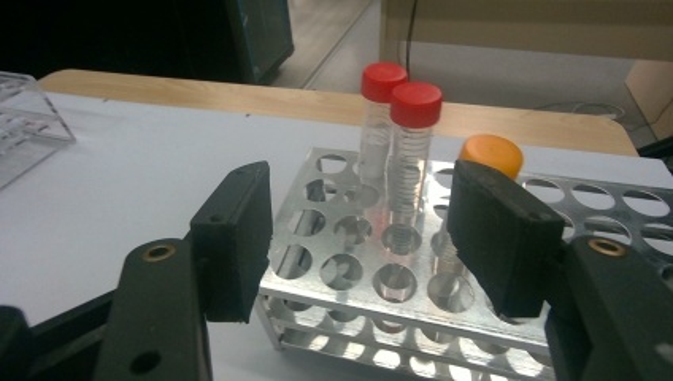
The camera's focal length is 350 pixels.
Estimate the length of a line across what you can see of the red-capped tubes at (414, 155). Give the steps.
Real size ~ 6.7 cm
Edge pixels: (413, 226), (417, 83)
Apparent size = sqrt((417 - 413)**2 + (226 - 83)**2) = 143 px
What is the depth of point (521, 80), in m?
1.782
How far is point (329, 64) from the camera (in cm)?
204.8
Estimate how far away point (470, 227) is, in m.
0.092
